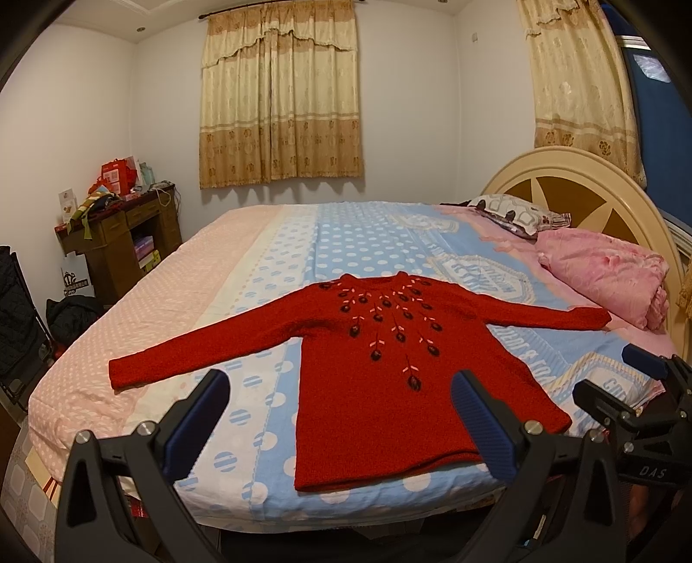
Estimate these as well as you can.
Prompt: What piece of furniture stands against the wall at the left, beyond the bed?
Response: A brown wooden desk

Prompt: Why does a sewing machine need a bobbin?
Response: It holds the lower thread that locks with the upper thread to form each stitch.

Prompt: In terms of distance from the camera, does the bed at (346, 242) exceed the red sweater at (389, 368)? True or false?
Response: True.

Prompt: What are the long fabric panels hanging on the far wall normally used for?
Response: Covering a window

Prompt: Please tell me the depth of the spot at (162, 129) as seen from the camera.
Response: About 1.78 m.

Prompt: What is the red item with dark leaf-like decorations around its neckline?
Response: A long-sleeved sweater

